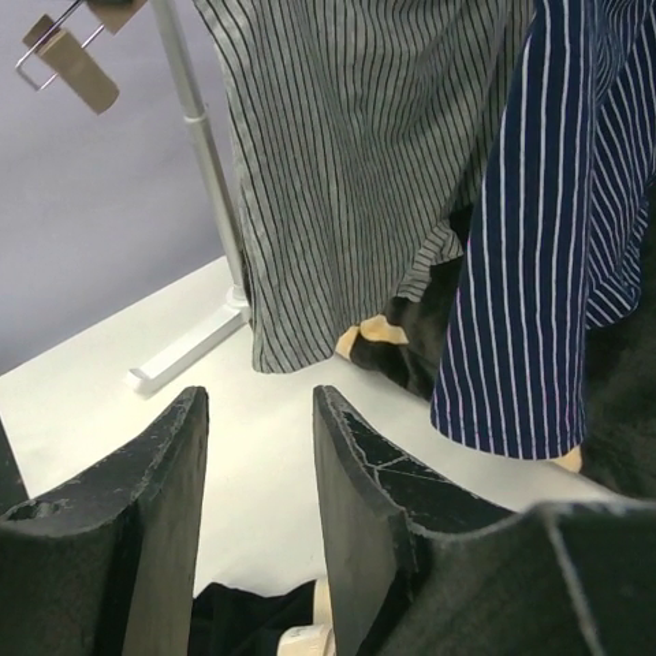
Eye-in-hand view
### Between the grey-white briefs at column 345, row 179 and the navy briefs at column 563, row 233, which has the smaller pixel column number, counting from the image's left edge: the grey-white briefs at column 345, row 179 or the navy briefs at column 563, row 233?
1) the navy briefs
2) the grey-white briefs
2

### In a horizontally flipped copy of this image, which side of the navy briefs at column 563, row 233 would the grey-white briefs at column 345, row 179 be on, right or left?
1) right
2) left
1

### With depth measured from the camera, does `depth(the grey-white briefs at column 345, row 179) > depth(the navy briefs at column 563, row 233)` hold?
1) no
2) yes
2

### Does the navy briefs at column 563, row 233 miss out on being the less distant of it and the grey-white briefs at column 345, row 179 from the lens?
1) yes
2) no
2

